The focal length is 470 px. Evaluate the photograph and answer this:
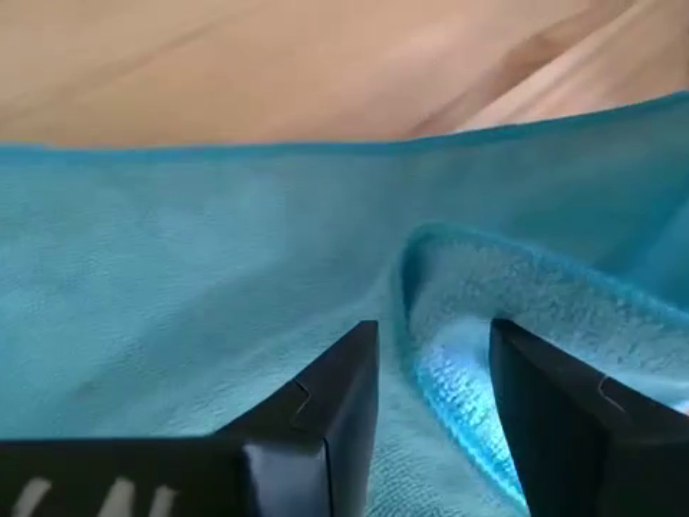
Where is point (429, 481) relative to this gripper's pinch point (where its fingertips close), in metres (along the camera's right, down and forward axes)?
(0.007, 0.055, 0.044)

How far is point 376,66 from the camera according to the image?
202mm

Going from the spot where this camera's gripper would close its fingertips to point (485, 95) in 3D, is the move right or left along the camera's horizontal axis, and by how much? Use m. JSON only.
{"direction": "right", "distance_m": 0.043}

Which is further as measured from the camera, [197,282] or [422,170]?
[422,170]

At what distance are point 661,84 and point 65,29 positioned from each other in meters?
0.28

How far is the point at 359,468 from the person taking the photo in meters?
0.08

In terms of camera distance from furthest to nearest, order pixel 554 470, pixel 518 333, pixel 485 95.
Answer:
1. pixel 485 95
2. pixel 518 333
3. pixel 554 470

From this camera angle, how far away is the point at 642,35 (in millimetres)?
240

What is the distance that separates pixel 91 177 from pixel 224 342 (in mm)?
73

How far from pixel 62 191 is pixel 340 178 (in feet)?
0.31

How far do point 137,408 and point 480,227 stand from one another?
13.8 cm

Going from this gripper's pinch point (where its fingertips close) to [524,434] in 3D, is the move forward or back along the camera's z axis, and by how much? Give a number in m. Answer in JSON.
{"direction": "back", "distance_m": 0.026}

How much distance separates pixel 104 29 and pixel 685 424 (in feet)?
0.71

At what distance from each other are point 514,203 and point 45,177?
0.571ft

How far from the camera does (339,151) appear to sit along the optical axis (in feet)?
0.61

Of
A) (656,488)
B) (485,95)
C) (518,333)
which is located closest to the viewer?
(656,488)

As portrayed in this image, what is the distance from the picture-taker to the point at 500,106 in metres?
0.21

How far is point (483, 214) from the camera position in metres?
0.19

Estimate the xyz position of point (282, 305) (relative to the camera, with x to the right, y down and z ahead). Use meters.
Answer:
(-0.021, 0.016, 0.165)

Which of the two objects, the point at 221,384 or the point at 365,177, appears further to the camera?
the point at 365,177

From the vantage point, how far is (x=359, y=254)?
0.17 m

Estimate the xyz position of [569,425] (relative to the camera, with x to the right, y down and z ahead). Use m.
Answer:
(0.033, 0.025, 0.065)

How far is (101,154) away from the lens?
17.0 cm

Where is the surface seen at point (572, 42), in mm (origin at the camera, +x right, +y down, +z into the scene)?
(117, -112, 228)

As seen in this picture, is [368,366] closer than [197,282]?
Yes

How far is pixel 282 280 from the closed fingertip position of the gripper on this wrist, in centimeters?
7.5

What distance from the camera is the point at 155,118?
0.18m
